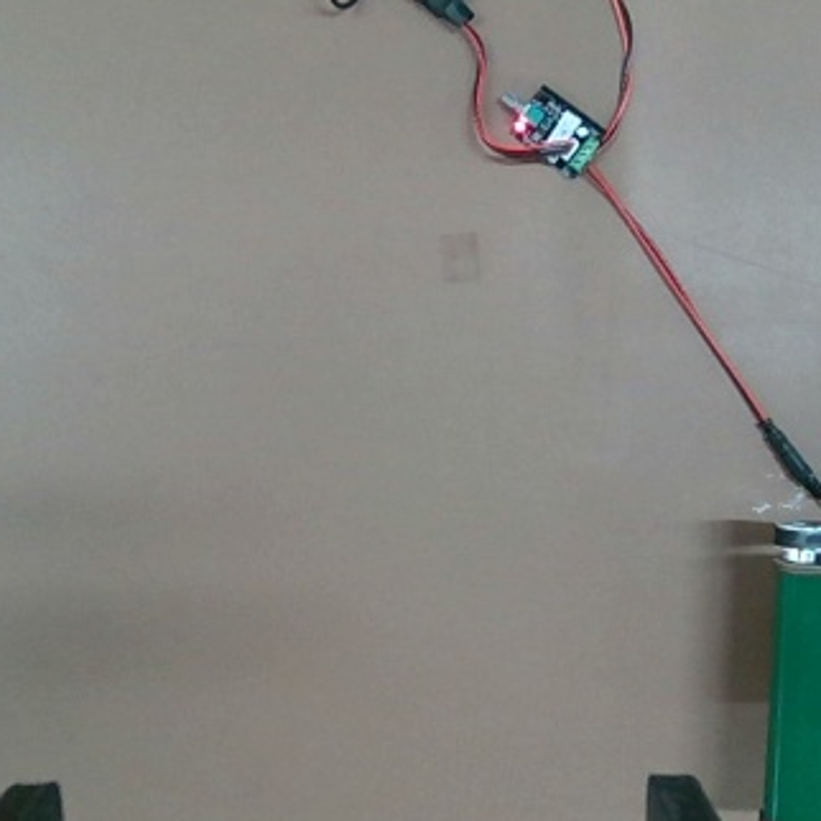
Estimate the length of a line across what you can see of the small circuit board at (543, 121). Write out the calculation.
True span ≈ 6.2 cm
Endpoints: (509, 97), (592, 156)
Span in pixels = sqrt((592 - 509)^2 + (156 - 97)^2) = 102 px
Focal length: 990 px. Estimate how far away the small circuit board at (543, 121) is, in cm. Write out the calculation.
Distance from the camera = focal length * true span / span in pixels = 990 * 6.2 / 102 = 60.2 cm
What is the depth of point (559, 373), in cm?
61.2
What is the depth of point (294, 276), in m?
0.606
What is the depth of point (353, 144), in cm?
60.0
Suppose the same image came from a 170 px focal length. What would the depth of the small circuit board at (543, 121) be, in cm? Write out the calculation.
Distance from the camera = focal length * true span / span in pixels = 170 * 6.2 / 102 = 10.3 cm
